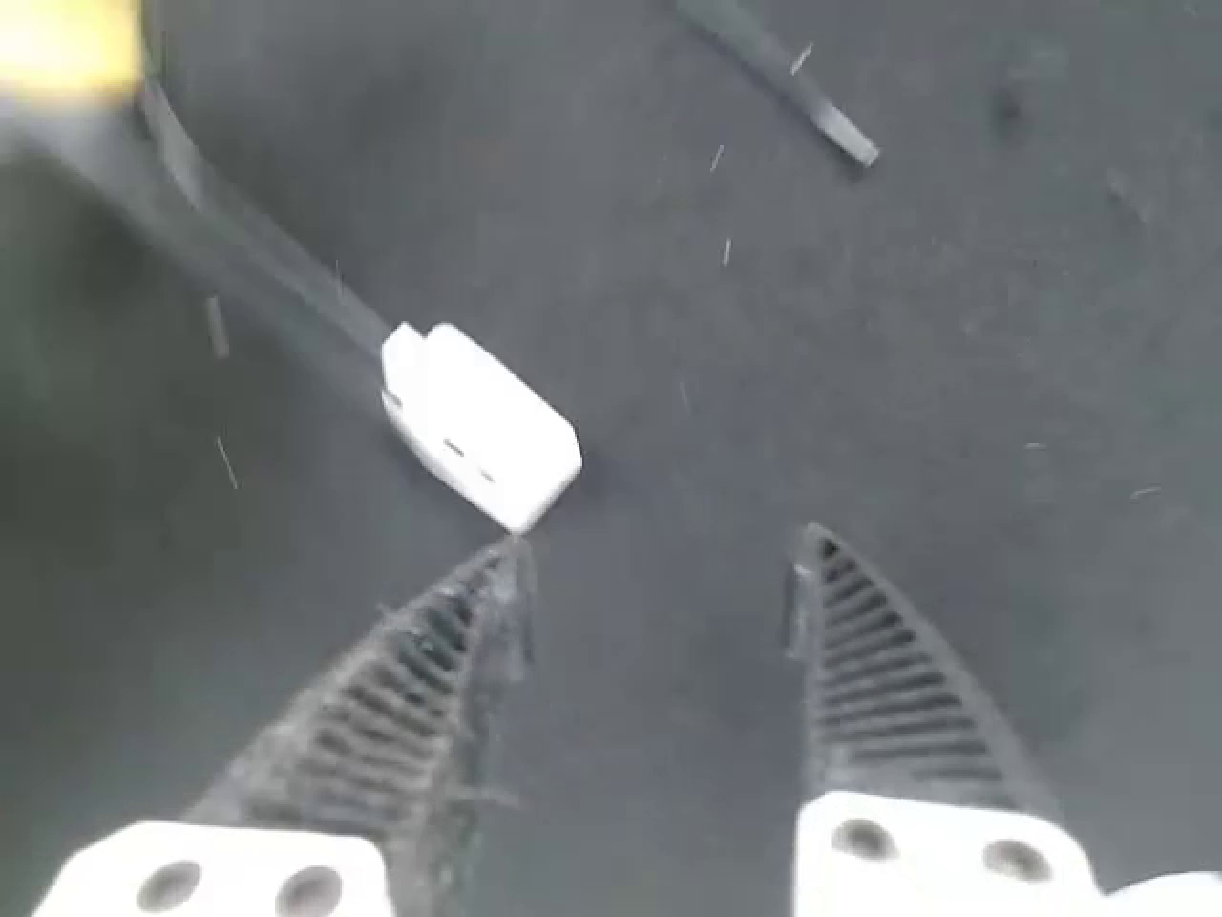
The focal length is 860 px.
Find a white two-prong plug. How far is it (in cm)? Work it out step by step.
Pixel: (482, 451)
Endpoints: (382, 343), (557, 497)
Size in the image = sqrt((557 - 382)^2 + (497 - 343)^2) = 233 px
Actual size: about 6.3 cm
Depth = focal length * actual size / size in the image = 860 * 6.3 / 233 = 23.3 cm
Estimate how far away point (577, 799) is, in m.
0.261
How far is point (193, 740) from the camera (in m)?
0.238
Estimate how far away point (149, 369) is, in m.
0.229
